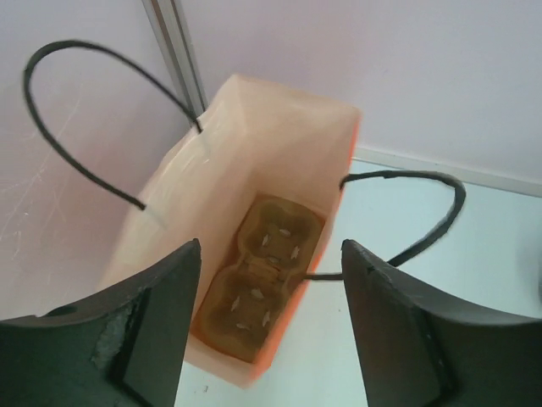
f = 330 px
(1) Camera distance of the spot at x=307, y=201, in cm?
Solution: 44.8 centimetres
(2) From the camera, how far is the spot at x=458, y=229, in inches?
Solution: 19.6 inches
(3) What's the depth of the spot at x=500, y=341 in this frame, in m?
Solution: 0.047 metres
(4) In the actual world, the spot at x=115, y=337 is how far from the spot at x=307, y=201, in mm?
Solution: 389 millimetres
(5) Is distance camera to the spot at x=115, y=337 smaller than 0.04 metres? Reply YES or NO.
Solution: NO
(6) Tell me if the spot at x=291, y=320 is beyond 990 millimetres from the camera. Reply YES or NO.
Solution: NO
